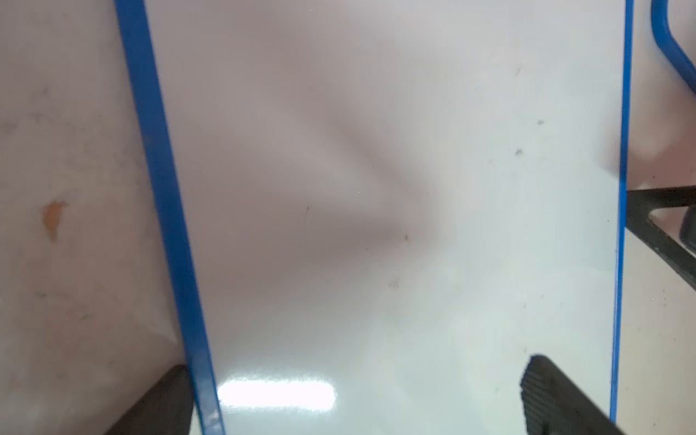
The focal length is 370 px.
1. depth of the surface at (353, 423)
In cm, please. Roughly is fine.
~13 cm.
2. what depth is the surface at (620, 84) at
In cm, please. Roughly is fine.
~18 cm.
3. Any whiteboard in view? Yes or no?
Yes.
